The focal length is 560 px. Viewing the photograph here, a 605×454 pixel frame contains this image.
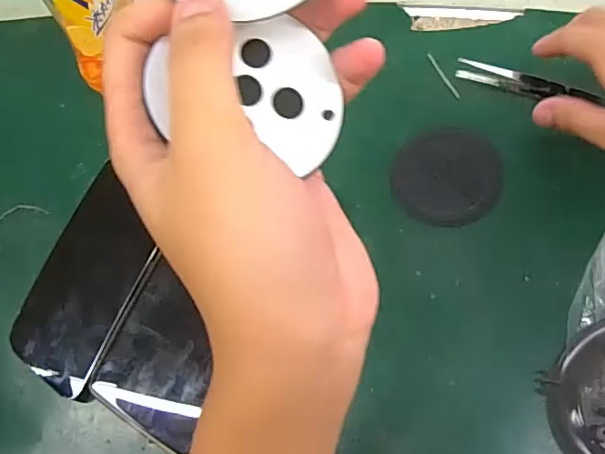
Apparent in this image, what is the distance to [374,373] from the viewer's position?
0.28 metres

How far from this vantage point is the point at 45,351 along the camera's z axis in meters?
0.31

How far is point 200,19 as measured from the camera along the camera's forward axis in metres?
0.14

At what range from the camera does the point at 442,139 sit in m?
0.32

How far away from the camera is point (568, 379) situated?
248 millimetres

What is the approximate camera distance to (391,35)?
35.9cm

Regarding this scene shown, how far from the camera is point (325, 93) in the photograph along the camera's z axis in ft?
0.58
